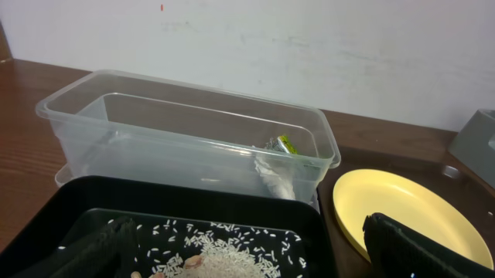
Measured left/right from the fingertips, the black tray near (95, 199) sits 16.6 centimeters left.
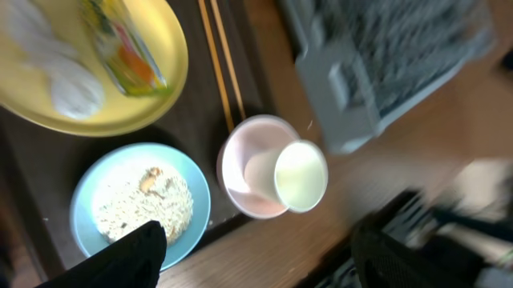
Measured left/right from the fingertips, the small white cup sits 3.7 centimeters right.
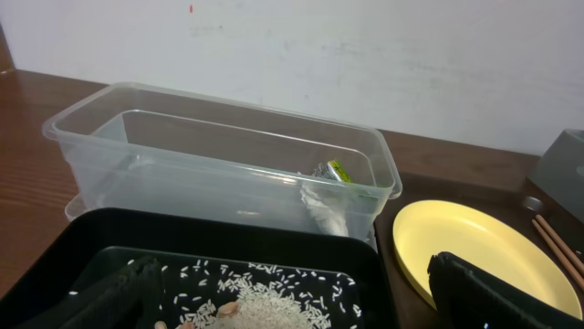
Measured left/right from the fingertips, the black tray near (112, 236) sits 16.6 centimeters left.
